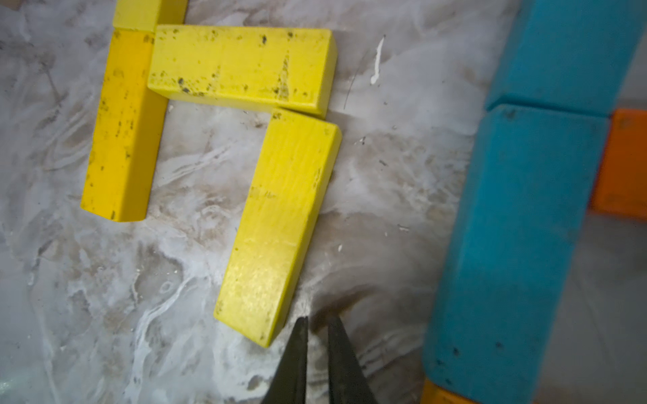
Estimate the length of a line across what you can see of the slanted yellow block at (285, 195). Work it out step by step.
True size ≈ 8.8 cm
Edges: (244, 335), (309, 116)
Apparent size = √((309 - 244)² + (335 - 116)²) = 228 px
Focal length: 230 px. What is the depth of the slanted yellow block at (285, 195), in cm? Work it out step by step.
Distance from the camera = focal length × true size / apparent size = 230 × 8.8 / 228 = 8.9 cm
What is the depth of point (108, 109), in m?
0.117
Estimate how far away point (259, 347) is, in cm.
10.9
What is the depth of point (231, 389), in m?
0.112
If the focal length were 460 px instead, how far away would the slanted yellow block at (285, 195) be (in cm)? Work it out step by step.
Distance from the camera = focal length × true size / apparent size = 460 × 8.8 / 228 = 17.8 cm
